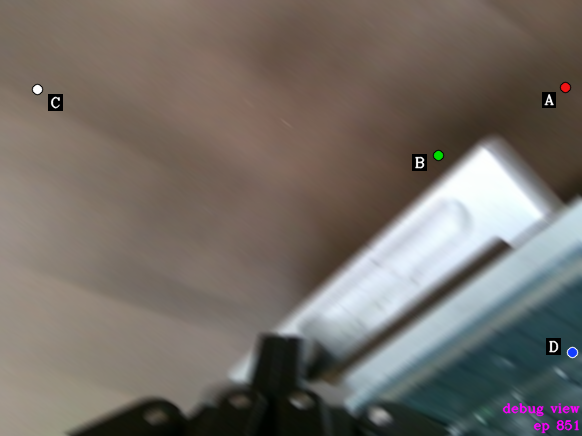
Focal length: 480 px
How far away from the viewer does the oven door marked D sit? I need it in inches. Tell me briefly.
Estimated at 8.4 inches.

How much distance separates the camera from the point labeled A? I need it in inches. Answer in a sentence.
It's about 8.9 inches away.

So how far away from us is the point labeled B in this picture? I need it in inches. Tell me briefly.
Approximately 9.9 inches.

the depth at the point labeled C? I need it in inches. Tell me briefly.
About 9.1 inches.

